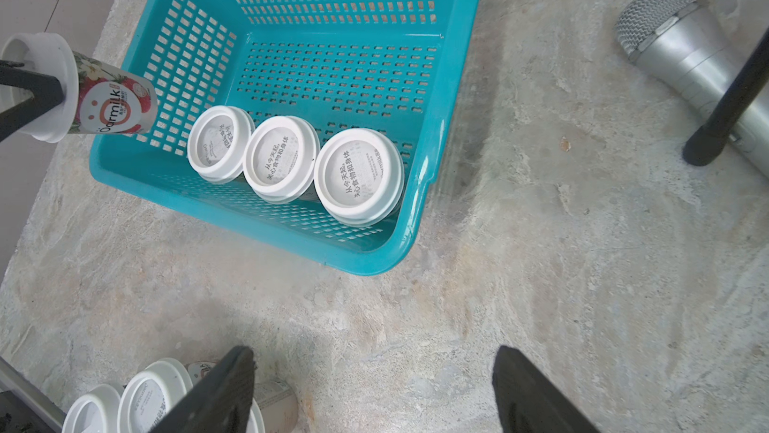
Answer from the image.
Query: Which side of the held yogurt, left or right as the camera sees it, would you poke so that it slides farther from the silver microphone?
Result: Right.
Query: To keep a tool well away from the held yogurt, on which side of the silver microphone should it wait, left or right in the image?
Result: Right.
